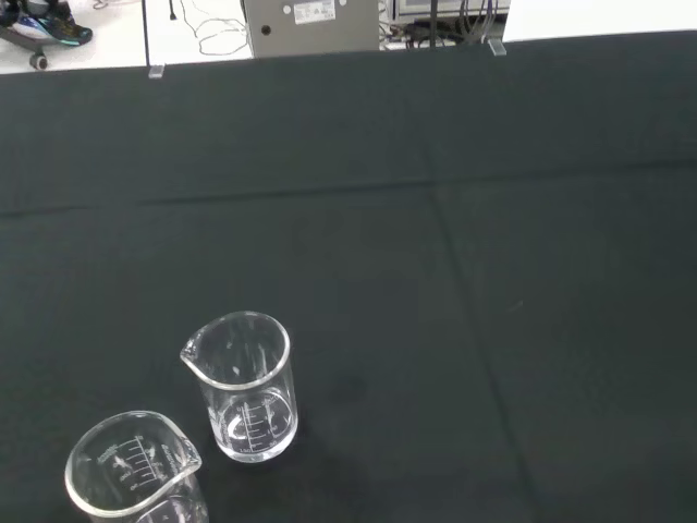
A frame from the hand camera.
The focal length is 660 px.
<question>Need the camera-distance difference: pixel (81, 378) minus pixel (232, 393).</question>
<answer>4.9 inches</answer>
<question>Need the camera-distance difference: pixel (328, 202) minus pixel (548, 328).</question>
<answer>5.5 inches</answer>
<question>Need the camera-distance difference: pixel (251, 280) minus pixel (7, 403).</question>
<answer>3.9 inches</answer>
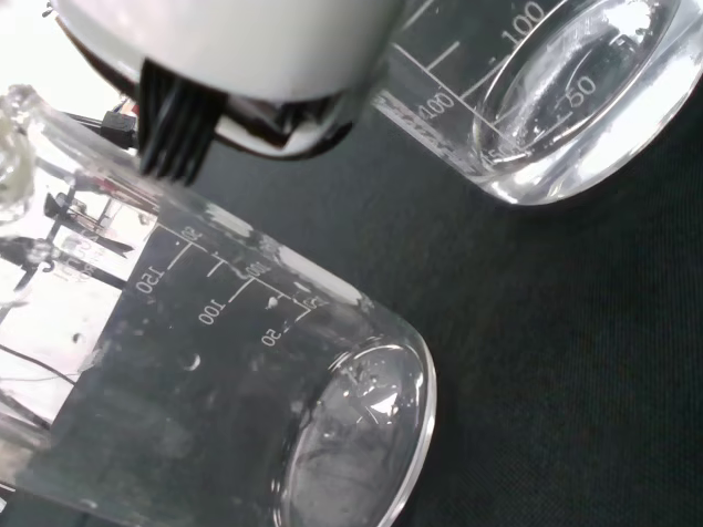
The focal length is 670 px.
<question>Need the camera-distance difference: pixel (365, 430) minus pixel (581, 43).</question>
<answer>1.0 inches</answer>
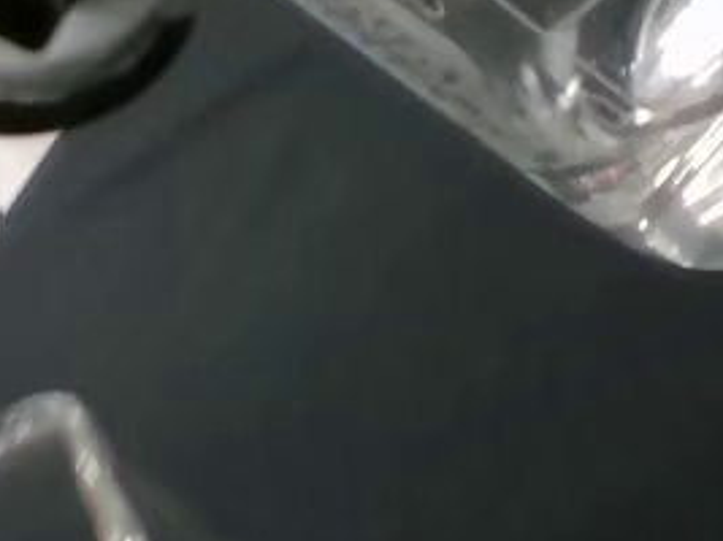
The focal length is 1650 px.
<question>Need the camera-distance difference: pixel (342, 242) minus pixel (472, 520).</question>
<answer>5.7 inches</answer>
